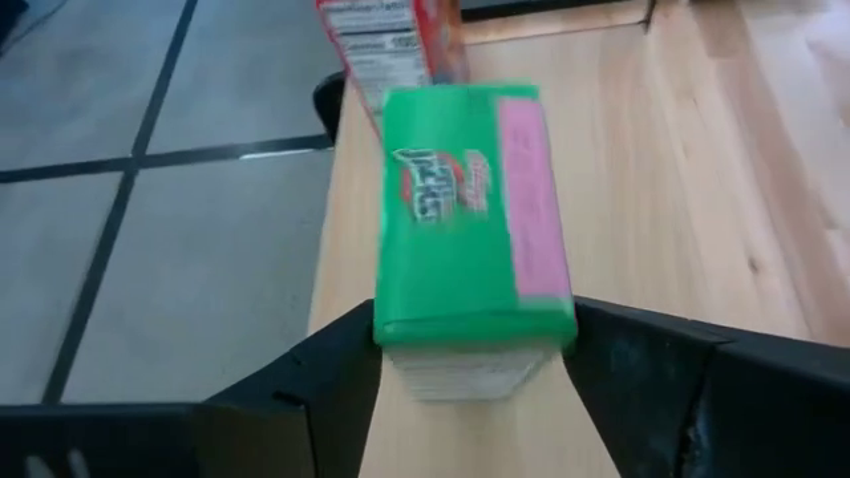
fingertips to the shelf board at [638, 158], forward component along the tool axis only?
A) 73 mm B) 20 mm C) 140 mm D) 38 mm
C) 140 mm

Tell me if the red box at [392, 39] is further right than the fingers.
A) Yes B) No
B) No

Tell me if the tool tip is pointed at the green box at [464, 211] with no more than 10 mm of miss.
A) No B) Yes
A) No

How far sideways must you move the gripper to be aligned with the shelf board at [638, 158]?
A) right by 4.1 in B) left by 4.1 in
A) right by 4.1 in

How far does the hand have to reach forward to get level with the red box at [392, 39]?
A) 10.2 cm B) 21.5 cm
A) 10.2 cm

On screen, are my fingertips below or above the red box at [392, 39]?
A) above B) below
B) below

